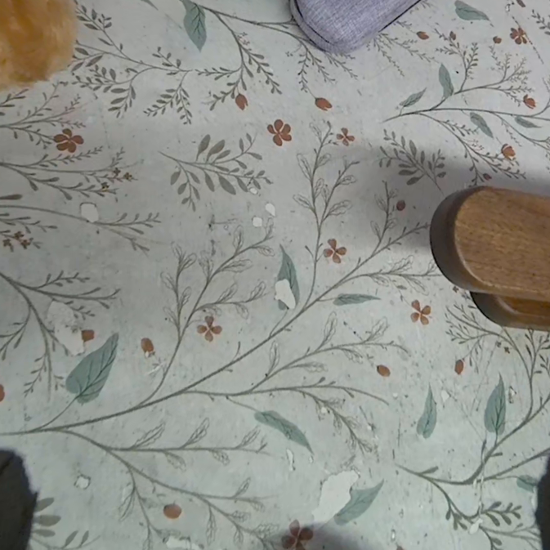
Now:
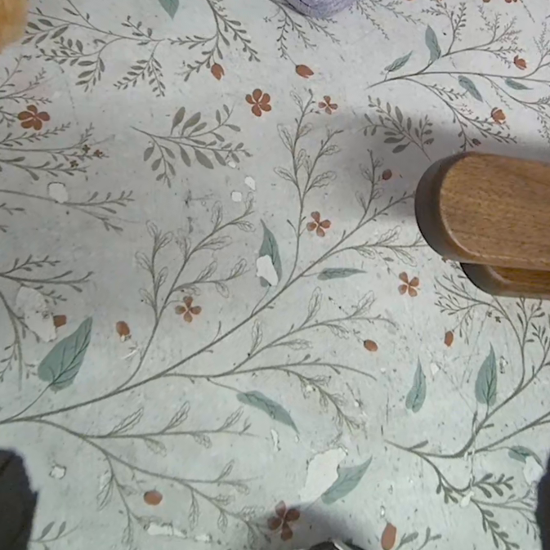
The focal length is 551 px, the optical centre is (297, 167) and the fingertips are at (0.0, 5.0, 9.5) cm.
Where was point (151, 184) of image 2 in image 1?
[177, 207]
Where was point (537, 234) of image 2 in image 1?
[547, 267]
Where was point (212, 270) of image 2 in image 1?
[233, 291]
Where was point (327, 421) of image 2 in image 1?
[340, 443]
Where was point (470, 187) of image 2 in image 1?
[483, 220]
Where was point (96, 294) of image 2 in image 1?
[122, 311]
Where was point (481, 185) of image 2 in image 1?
[493, 218]
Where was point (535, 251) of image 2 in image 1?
[545, 283]
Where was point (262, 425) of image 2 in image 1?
[278, 444]
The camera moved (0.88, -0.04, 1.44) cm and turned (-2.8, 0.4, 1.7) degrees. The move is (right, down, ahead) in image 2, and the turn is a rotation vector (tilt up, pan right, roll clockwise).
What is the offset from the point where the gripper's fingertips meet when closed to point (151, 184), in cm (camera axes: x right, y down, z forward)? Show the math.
Match in image 1: (177, 207)
Lens distortion: small
Corrected for the turn = (177, 207) rotated by (2.8, -0.4, -1.7) degrees = (174, 184)
Disparity in x = 174 − 151 = 23 px
Pixels from centre = 174 − 297 = -123 px
Depth = (focal length × move right − pixels from centre × move ahead) / disparity = (551 × 0.88 − (-123) × 1.44) / 23 = (484.88 − (-177.12)) / 23 = 662 / 23 = 28.8 cm
Right of the camera = (x − centre x) × depth / focal length = (151 − 297) × 28.8 / 551 = -7.6 cm
Down from the camera = (y − centre y) × depth / focal length = (184 − 167) × 28.8 / 551 = 0.9 cm
Offset = (right, down, depth) − fingertips = (-7.6, 0.9, 28.8) − (0.0, 5.0, 9.5) = (-7.6, -4.1, 19.3) cm
Between the fingers? no
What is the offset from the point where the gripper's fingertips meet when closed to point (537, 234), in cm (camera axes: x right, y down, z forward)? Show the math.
Match in image 1: (547, 267)
Lens distortion: small
Corrected for the turn = (547, 267) rotated by (2.8, -0.4, -1.7) degrees = (543, 232)
Disparity in x = 543 − 537 = 6 px, too small to triangulate
Estimated depth ≈ 25.3 cm
Right of the camera ≈ 11.1 cm
Down from the camera ≈ 2.9 cm
Offset = (right, down, depth) − fingertips = (11.1, 2.9, 25.3) − (0.0, 5.0, 9.5) = (11.1, -2.1, 15.8) cm
Between the fingers? no
